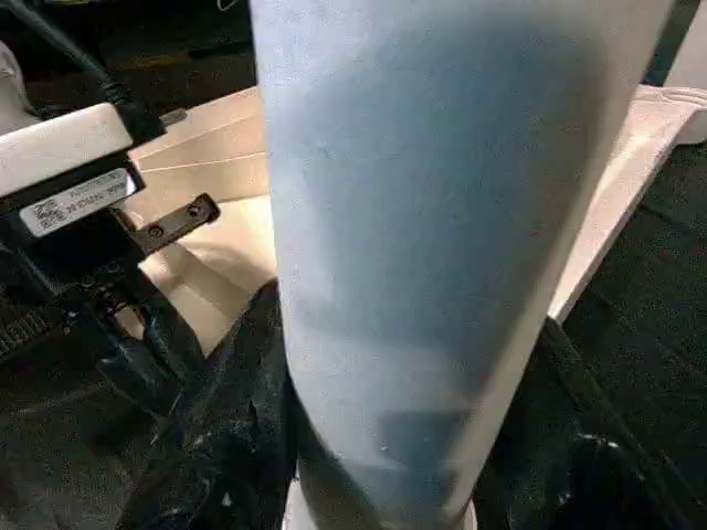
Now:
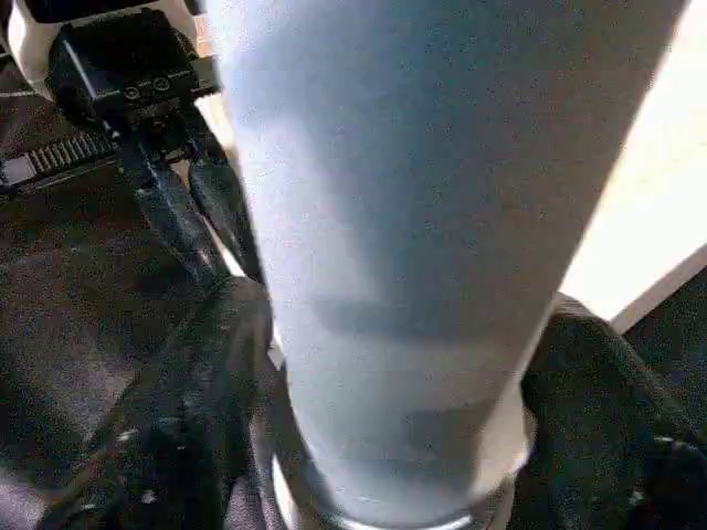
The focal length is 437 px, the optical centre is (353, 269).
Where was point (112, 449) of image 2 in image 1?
on the gripper
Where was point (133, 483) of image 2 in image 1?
on the gripper
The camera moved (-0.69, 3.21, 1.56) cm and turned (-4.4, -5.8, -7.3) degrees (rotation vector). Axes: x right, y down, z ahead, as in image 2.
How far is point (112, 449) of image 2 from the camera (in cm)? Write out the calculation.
Same point in image 1: it moves with the camera, so can't triangulate
Depth ≈ 5.3 cm
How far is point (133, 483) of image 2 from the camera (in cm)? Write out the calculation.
Same point in image 1: it moves with the camera, so can't triangulate
Depth ≈ 5.2 cm
